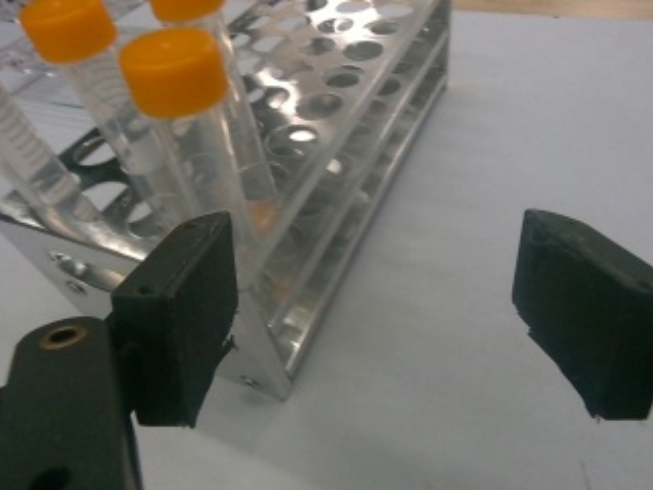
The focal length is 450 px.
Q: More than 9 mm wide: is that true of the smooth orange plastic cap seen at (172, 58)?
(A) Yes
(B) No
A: A
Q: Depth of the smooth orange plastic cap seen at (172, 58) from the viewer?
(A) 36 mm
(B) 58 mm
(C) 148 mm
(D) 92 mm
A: D
